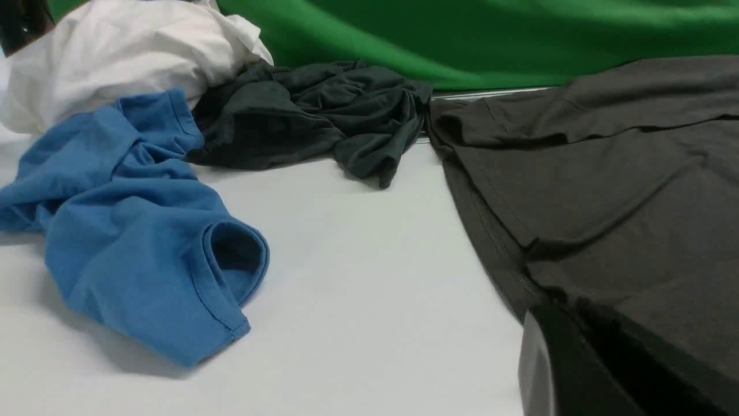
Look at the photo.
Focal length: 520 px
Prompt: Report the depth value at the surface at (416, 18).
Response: 606mm

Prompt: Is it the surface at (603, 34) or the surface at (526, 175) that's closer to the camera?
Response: the surface at (526, 175)

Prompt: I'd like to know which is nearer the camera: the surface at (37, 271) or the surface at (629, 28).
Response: the surface at (37, 271)

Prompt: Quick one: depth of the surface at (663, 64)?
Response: 641mm

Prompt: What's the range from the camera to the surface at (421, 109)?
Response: 568mm

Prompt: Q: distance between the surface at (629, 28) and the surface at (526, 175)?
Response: 295mm

